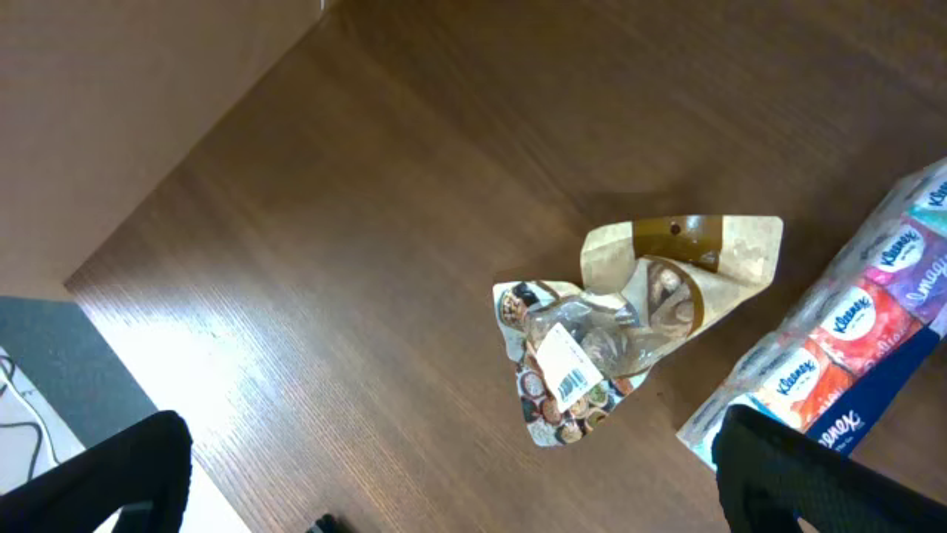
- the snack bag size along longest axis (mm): 205
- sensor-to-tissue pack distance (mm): 309
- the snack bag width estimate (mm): 108
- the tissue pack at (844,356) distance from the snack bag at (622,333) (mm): 140
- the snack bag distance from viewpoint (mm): 342
